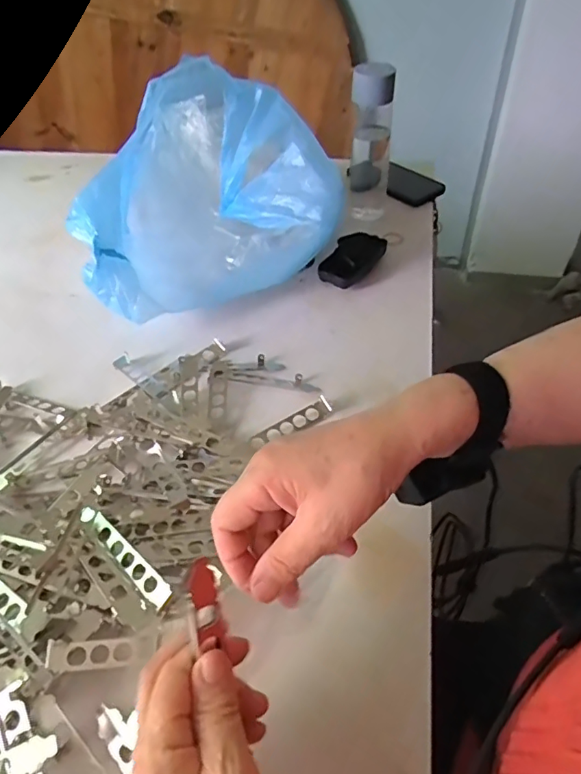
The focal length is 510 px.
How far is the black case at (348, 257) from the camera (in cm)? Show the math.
Edges: (371, 234), (332, 285)
Actual span ≈ 8.4 cm
Span in the image = sqrt((371 - 332)^2 + (285 - 234)^2) = 64 px
Distance = focal length * actual span / span in the image = 510 * 8.4 / 64 = 66.9 cm
